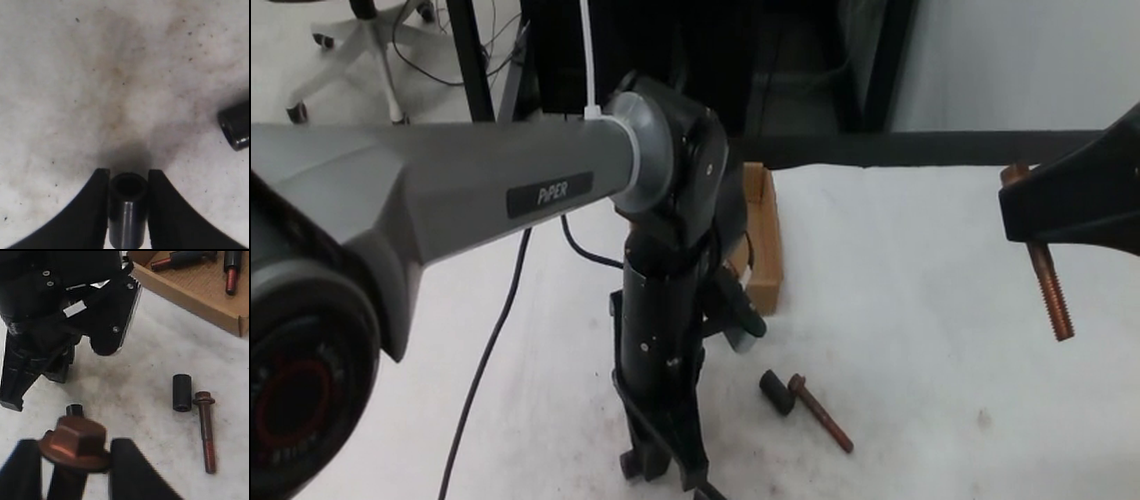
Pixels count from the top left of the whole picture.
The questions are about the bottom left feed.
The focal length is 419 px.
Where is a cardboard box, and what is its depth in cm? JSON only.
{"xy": [191, 308], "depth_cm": 45.0}
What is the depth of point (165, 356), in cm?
45.0
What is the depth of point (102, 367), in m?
0.47
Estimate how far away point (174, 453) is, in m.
0.40
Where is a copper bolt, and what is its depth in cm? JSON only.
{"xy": [206, 432], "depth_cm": 39.1}
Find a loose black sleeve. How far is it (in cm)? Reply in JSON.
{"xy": [179, 392], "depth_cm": 41.1}
